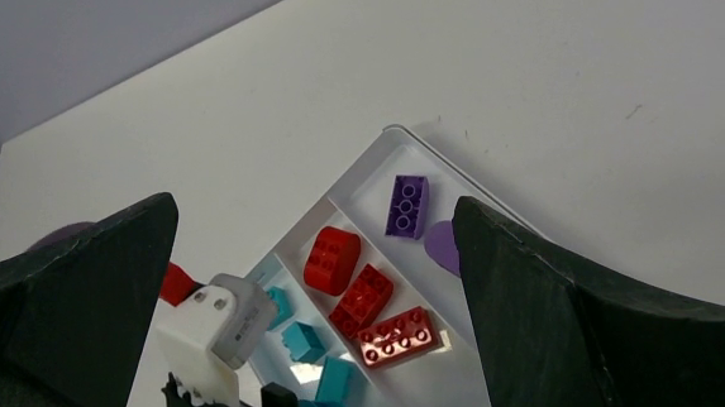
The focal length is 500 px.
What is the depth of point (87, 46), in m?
0.784
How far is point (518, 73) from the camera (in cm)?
51.3
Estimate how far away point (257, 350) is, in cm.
49.4
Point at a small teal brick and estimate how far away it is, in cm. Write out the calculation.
Pixel: (299, 338)
Opposite edges: (291, 325), (313, 362)
Size in pixels = sqrt((313 - 291)^2 + (362 - 325)^2) = 43 px
Actual size: about 3.9 cm
Distance from the camera = focal length * actual size / size in pixels = 500 * 3.9 / 43 = 45.3 cm
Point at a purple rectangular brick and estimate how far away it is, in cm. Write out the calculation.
Pixel: (411, 190)
Opposite edges: (403, 237), (413, 176)
Size in pixels = sqrt((413 - 403)^2 + (237 - 176)^2) = 62 px
Actual size: about 6.0 cm
Distance from the camera = focal length * actual size / size in pixels = 500 * 6.0 / 62 = 48.4 cm
